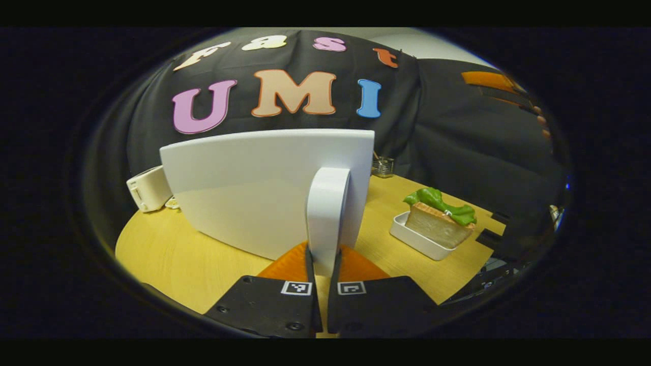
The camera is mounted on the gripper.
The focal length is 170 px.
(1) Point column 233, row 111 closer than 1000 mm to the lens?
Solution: yes
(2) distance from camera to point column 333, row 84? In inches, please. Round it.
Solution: The camera is 23 in from point column 333, row 84.
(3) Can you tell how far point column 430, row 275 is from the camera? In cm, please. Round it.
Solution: It's 21 cm away.
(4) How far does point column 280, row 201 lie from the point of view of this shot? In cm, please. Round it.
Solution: 13 cm, roughly.
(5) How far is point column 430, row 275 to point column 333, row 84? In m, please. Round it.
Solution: I get 0.80 m.
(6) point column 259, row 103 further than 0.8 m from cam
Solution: no
